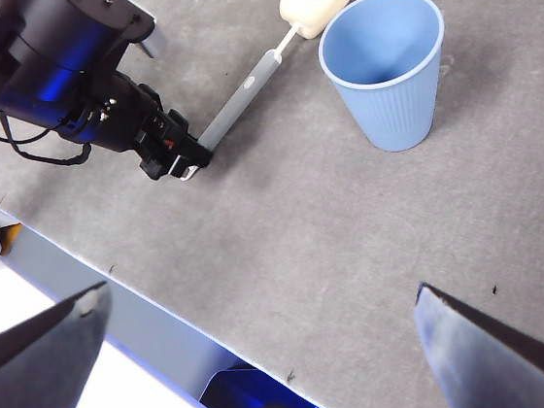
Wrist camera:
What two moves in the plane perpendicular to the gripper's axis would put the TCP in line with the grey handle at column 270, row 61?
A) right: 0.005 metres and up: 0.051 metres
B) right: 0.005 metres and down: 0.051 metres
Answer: A
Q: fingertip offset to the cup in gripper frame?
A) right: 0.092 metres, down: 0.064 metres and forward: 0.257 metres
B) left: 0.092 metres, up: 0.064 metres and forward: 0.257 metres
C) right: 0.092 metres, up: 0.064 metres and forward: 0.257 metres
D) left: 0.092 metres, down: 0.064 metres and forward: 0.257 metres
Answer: C
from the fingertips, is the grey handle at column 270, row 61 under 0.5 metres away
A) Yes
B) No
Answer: A
